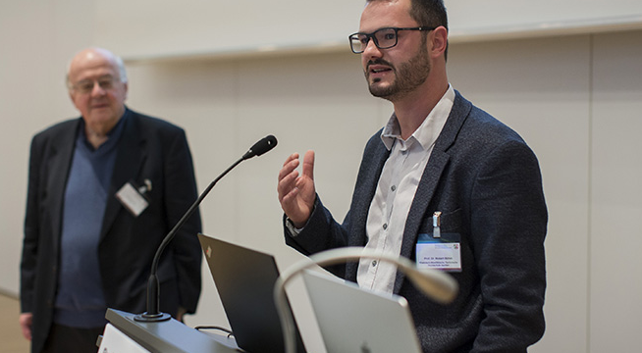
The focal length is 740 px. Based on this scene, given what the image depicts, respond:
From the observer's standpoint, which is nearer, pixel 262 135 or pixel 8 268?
pixel 262 135

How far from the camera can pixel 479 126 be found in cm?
166

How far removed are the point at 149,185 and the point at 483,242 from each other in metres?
1.66

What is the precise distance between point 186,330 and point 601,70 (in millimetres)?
1948

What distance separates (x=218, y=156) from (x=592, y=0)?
2.45m

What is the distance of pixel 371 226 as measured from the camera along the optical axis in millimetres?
1818

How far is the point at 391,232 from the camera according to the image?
5.72ft

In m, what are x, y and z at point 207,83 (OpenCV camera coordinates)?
(-0.69, -0.56, 4.48)

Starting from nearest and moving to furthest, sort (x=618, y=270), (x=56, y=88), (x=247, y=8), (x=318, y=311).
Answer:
(x=318, y=311), (x=618, y=270), (x=247, y=8), (x=56, y=88)

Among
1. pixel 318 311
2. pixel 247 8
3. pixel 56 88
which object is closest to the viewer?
pixel 318 311

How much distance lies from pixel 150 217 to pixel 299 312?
1.35m

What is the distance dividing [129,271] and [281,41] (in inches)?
59.8

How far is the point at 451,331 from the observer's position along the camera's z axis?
1.56 meters

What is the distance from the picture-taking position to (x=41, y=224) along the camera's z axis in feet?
9.88

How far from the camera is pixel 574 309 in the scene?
2.92 meters

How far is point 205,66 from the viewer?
4.49 metres

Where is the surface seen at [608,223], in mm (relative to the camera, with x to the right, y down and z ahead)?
(1087, 176, 2813)

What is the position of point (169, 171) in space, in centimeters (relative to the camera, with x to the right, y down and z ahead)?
(-60, -2, 292)

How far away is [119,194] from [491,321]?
1756mm

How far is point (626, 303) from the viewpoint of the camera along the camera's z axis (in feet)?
9.10

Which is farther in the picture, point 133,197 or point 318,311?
point 133,197

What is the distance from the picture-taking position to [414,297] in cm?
162

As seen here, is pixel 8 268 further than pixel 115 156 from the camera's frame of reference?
Yes
